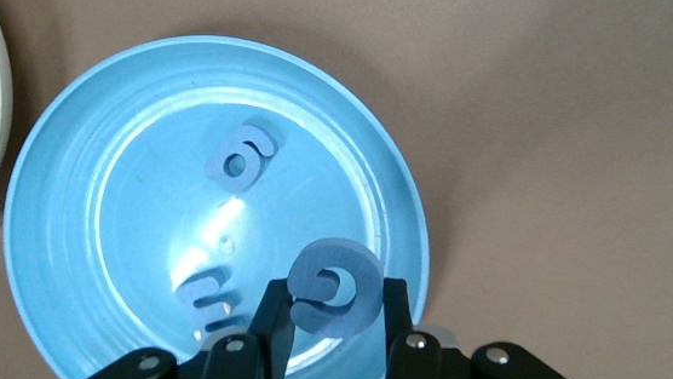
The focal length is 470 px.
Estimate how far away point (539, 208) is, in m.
0.227
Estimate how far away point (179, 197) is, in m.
0.234
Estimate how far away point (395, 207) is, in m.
0.218
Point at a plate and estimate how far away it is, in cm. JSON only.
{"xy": [120, 207], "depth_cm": 23.6}
